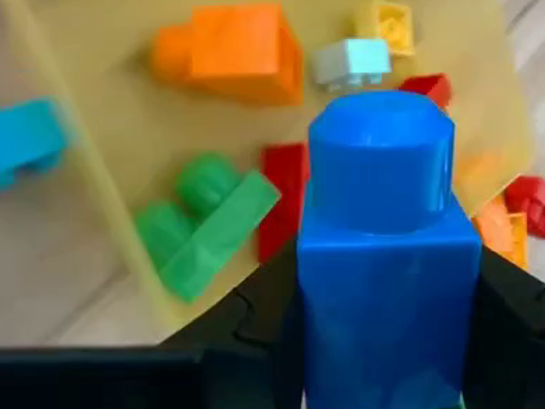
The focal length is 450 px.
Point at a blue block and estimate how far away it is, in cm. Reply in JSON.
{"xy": [377, 251], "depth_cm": 7.4}
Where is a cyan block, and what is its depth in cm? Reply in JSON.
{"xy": [6, 138], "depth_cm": 14.9}
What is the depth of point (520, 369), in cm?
6.1
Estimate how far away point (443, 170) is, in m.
0.08
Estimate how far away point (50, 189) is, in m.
0.18
